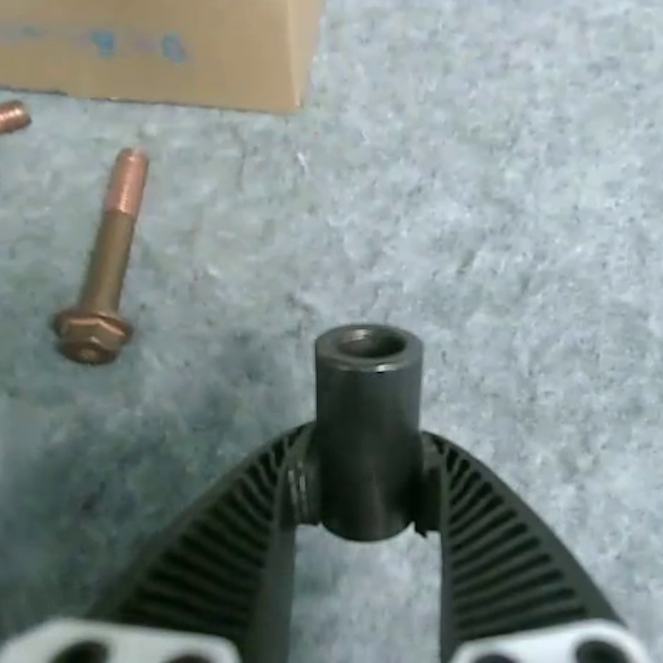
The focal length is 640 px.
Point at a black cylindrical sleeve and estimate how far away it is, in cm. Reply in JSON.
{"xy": [366, 407], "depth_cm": 10.7}
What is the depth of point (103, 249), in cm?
18.7
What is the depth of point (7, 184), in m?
0.207
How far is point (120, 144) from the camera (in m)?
0.216
